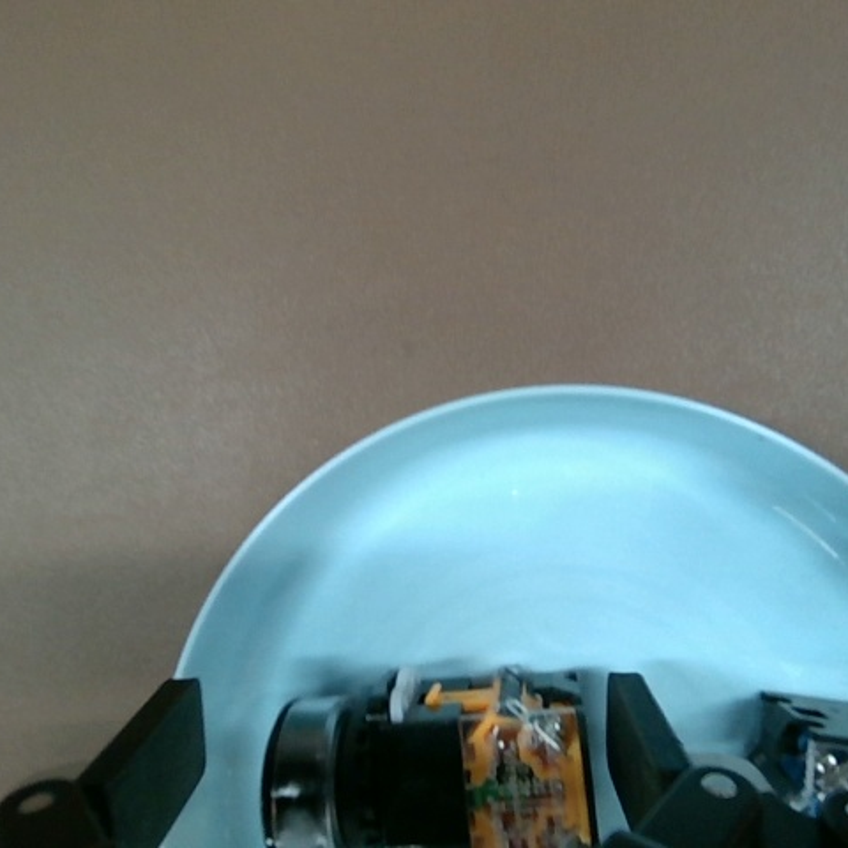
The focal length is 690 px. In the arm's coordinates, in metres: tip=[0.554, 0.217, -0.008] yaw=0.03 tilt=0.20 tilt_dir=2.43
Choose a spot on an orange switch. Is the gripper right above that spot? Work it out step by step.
Orange switch: pixel (453, 778)
Spot straight below the gripper: (409, 690)
Error right in the image ≈ 0.014 m
Error up in the image ≈ -0.008 m
Image right, in the arm's axes = (cos(yaw), sin(yaw)) = (cos(0.03), sin(0.03)) = (1.000, 0.030)
Image up, in the arm's axes = (-sin(yaw), cos(yaw)) = (-0.030, 1.000)
Move = error right · image right + error up · image up = 0.014 · (1.000, 0.030) + (-0.008) · (-0.030, 1.000) = (0.014, -0.008) m
Target = tip + move = (0.554, 0.217) + (0.014, -0.008) = (0.568, 0.209) m
Length of the move = √(0.014² + (-0.008)²) = 0.016 m
Lined up (within 0.02 m)? 0.016 < 0.02, so yes
